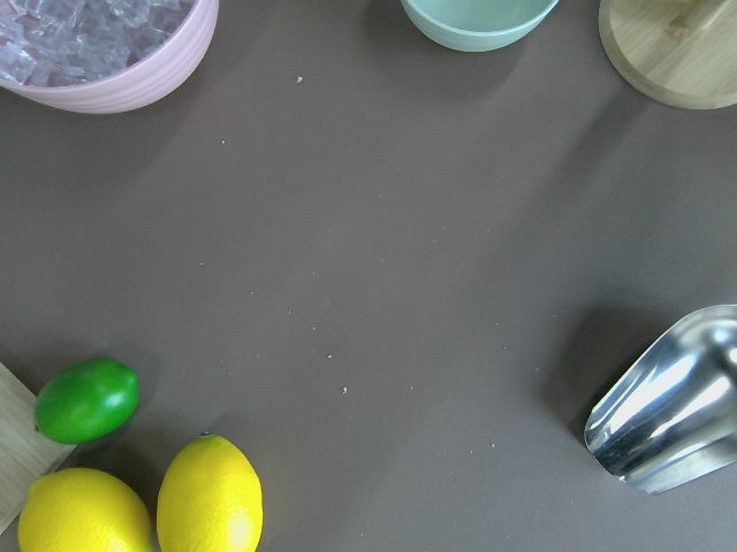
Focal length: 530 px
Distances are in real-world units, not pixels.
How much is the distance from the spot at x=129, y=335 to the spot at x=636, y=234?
15.6 inches
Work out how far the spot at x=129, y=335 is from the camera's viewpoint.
16.0 inches
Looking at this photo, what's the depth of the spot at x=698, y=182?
16.4 inches
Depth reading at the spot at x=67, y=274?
16.4 inches
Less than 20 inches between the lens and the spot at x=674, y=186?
Yes
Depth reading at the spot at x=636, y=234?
16.2 inches
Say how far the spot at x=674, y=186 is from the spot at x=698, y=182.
0.8 inches
